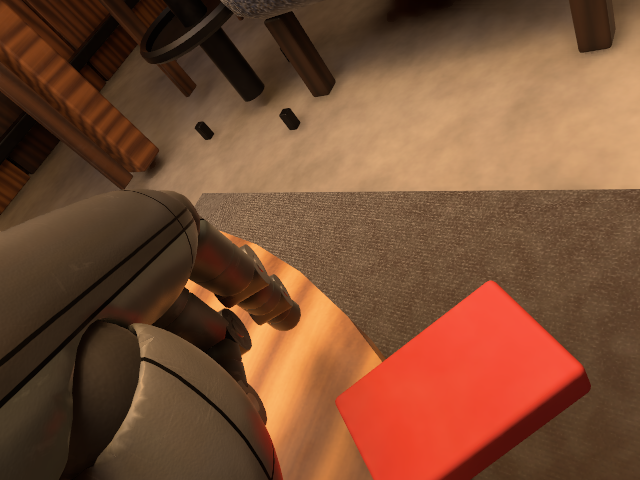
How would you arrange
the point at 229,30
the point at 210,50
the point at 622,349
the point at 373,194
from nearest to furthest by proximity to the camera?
the point at 622,349
the point at 373,194
the point at 210,50
the point at 229,30

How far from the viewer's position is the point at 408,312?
858mm

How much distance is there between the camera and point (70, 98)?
1.434m

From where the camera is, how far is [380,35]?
57.54 inches

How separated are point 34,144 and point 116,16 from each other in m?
1.124

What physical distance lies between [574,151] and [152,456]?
950 millimetres

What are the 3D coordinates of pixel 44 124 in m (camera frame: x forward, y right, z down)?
(1.418, -0.784, -0.329)

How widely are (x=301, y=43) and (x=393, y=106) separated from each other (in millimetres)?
307

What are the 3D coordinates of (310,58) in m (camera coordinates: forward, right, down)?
(1.341, -0.026, -0.488)

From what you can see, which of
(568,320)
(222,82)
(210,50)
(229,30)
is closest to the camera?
(568,320)

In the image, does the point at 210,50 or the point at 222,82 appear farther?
the point at 222,82

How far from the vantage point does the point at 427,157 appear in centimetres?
106.3

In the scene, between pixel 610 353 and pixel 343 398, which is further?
pixel 610 353

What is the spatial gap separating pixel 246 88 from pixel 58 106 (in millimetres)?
555

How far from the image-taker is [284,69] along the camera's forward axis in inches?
65.29

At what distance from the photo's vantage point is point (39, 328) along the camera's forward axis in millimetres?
73

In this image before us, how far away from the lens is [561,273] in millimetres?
757

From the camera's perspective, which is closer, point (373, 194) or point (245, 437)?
point (245, 437)

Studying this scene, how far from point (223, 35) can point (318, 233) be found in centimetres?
68.1

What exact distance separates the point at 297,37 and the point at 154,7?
194.1 cm

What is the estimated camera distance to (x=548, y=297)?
0.746m

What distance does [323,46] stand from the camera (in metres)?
1.609

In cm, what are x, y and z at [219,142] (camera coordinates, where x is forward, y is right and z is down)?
(159.7, -32.2, -31.2)
